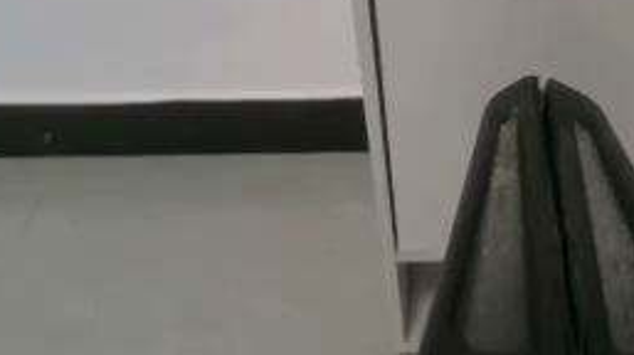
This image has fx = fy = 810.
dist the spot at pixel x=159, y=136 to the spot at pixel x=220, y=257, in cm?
Roughly 14.9 cm in a straight line.
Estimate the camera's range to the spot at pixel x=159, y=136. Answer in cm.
Its depth is about 81.6 cm.
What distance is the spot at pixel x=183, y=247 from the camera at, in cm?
Approximately 75.3 cm.
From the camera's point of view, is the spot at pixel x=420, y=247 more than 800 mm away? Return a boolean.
false
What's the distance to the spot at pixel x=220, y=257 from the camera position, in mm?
It's roughly 738 mm from the lens.
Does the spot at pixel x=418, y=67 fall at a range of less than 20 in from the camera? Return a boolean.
true
